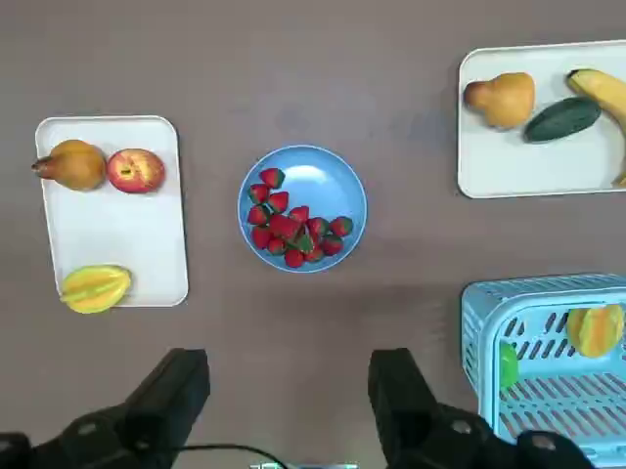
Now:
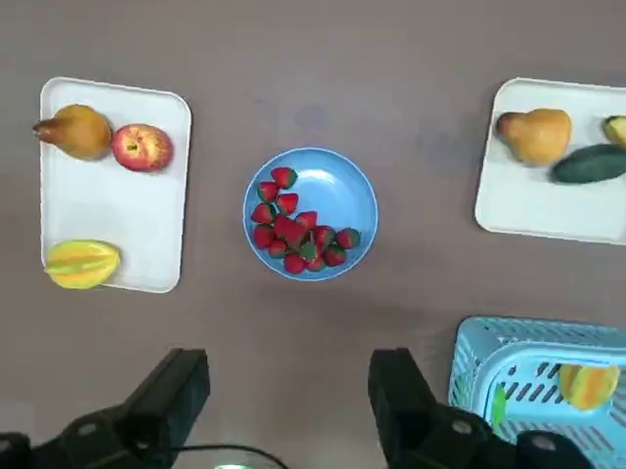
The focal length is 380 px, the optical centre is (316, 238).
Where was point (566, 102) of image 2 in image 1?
[527, 64]
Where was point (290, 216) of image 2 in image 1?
[283, 213]
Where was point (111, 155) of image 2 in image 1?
[107, 182]
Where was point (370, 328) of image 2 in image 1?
[376, 310]
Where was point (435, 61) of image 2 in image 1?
[397, 46]
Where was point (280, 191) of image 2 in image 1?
[270, 192]
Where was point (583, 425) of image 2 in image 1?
[598, 373]
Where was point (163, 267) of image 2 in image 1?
[171, 281]
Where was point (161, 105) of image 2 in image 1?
[147, 128]
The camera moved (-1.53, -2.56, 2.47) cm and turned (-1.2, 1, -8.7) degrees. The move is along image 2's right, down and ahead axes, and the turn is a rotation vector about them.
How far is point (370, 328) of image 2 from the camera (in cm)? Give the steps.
Match in image 1: (376, 310)
Lens distortion: small
Without the rotation = (376, 310) rotated by (1.2, -1, 8.7) degrees = (358, 309)
Shift in y = 309 - 328 = -19 px
Pixels from centre = 309 - 238 = 71 px
Depth = (focal length * move down - pixels from centre * move ahead) / shift = (380 * (-2.56) - 71 * 2.47) / (-19) = (-972.8 - 175.37) / (-19) = -1148.17 / (-19) = 60.4 cm
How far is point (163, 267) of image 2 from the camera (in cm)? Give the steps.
Match in image 1: (171, 281)
Lens distortion: small
Without the rotation = (171, 281) rotated by (1.2, -1, 8.7) degrees = (159, 250)
Shift in y = 250 - 267 = -17 px
Pixels from centre = 250 - 238 = 12 px
Depth = (focal length * move down - pixels from centre * move ahead) / shift = (380 * (-2.56) - 12 * 2.47) / (-17) = (-972.8 - 29.64) / (-17) = -1002.44 / (-17) = 59.0 cm
